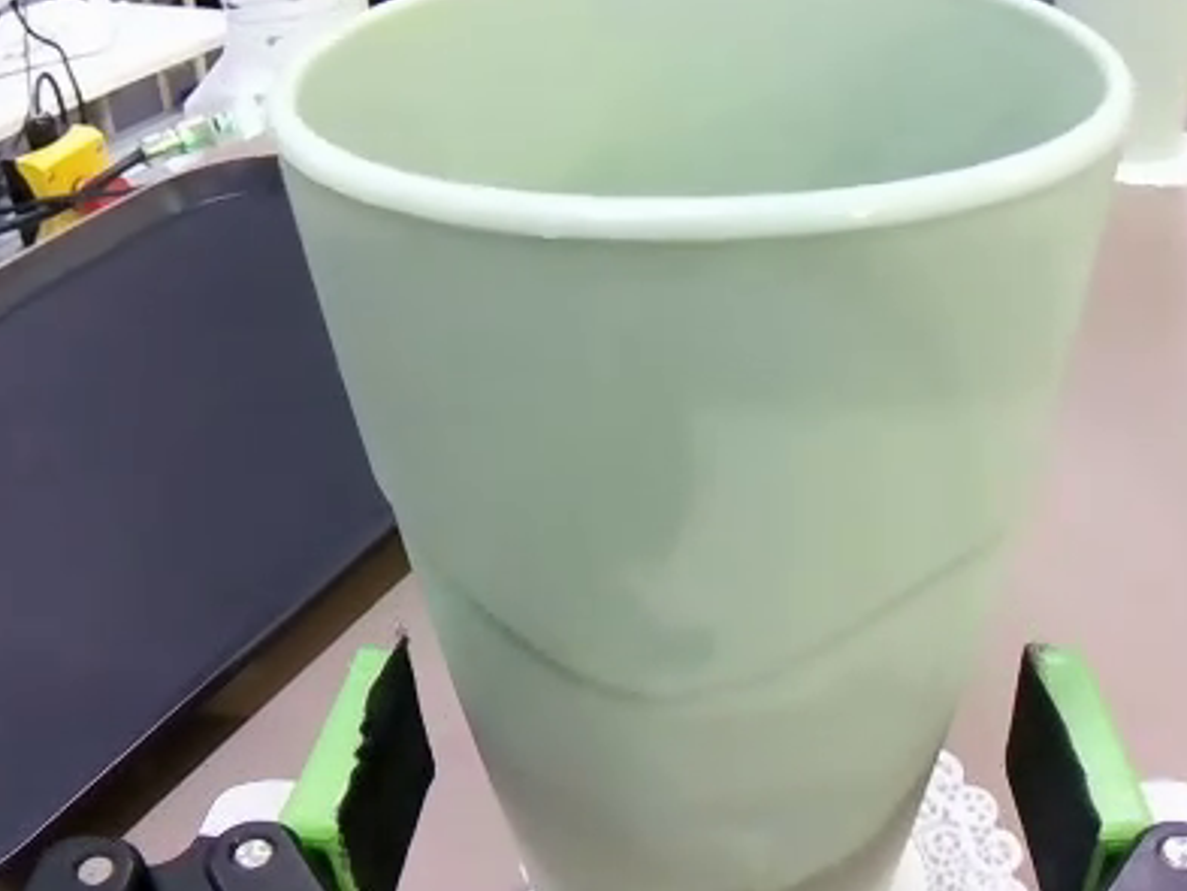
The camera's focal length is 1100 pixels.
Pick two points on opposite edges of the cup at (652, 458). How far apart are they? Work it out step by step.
True size: about 6.8 cm
Opposite edges: (347, 381), (1008, 548)
Size in the image = sqrt((1008 - 347)^2 + (548 - 381)^2) = 682 px
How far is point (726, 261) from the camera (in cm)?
7.4
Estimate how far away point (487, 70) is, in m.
0.14
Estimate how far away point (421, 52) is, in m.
0.13
